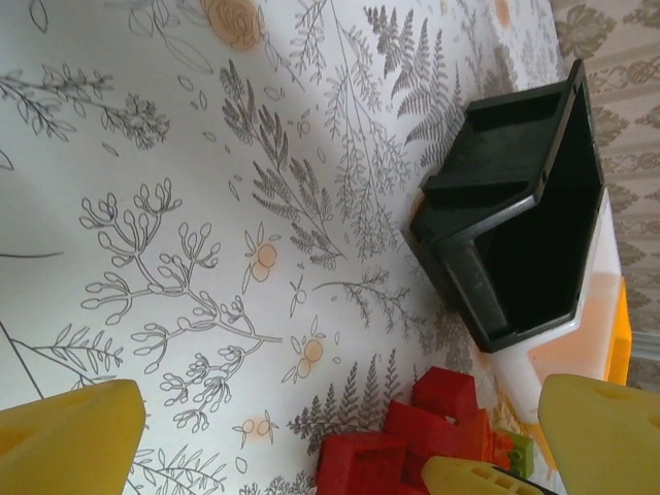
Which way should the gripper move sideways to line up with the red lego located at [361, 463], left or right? right
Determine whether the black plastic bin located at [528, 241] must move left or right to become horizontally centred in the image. left
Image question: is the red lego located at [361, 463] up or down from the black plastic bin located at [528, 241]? down
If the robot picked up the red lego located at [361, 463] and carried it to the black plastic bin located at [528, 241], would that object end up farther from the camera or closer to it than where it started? farther
